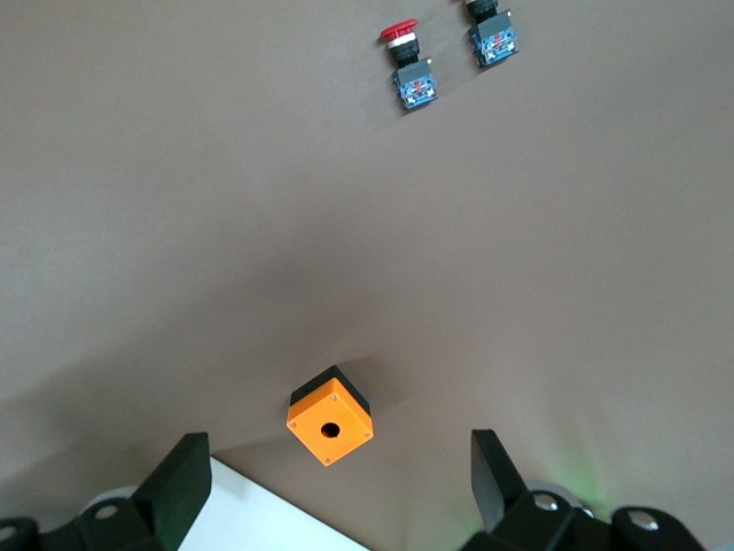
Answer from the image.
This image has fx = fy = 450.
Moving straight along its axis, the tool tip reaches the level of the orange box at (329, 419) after thirteen inches.
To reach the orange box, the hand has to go left.
